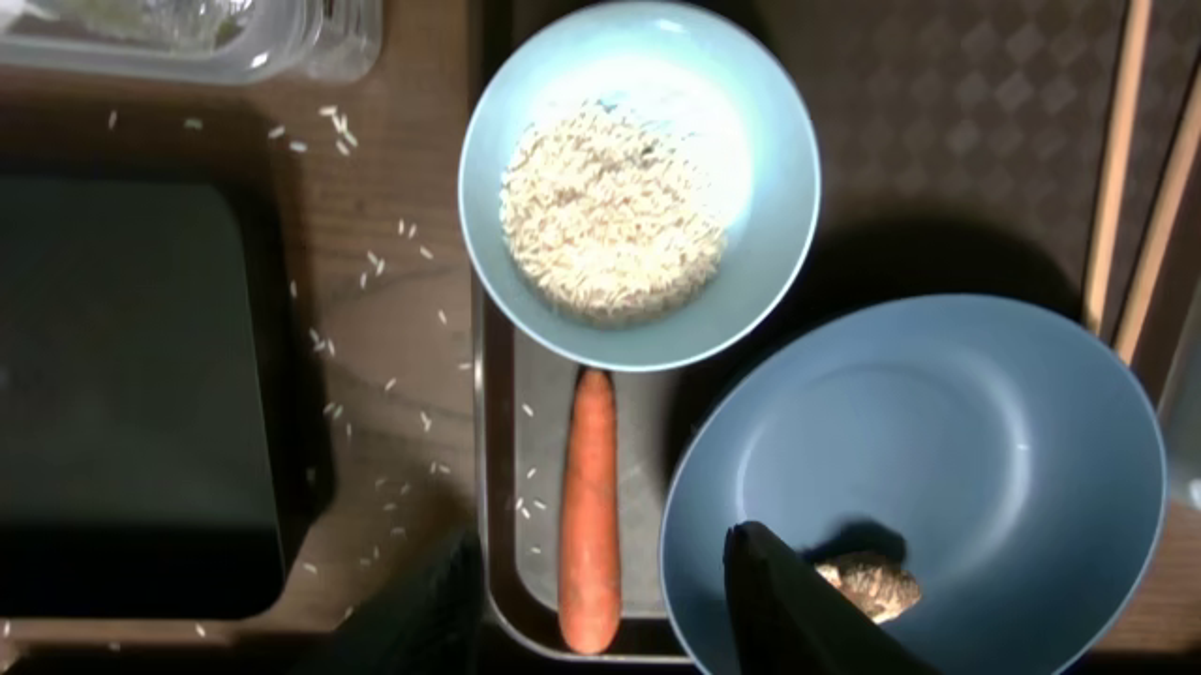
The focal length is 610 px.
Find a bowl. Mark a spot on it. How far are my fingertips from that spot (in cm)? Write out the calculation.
Where the fingertips would meet: at (598, 553), depth ≈ 9.5 cm
Bowl: at (657, 57), depth ≈ 21.3 cm
Forward = object depth - fingertip depth = 21.3 - 9.5 = 11.8 cm
Right of the fingertips ≈ 1.9 cm
Down from the fingertips ≈ -13.2 cm
Straight-line distance = sqrt(forward^2 + right^2 + down^2) = sqrt(11.8^2 + 1.9^2 + (-13.2)^2) = 17.8 cm
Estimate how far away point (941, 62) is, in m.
0.233
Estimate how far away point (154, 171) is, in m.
0.241
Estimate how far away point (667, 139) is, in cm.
23.3
